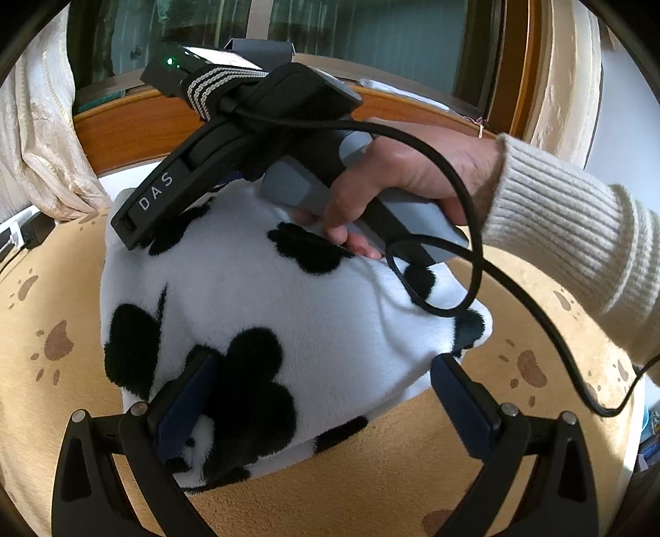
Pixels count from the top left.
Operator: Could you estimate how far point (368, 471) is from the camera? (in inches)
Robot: about 4.3in
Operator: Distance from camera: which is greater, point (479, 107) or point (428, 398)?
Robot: point (479, 107)
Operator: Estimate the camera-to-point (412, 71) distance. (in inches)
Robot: about 19.2in
